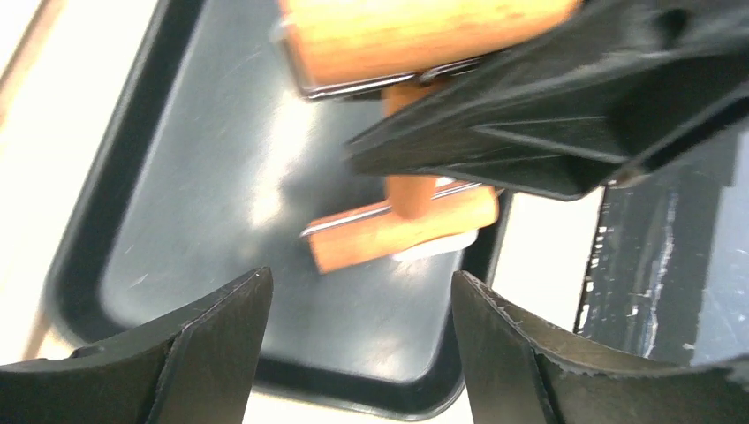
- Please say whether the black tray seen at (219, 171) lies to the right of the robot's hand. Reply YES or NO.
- NO.
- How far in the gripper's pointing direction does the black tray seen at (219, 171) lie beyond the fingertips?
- About 0.092 m.
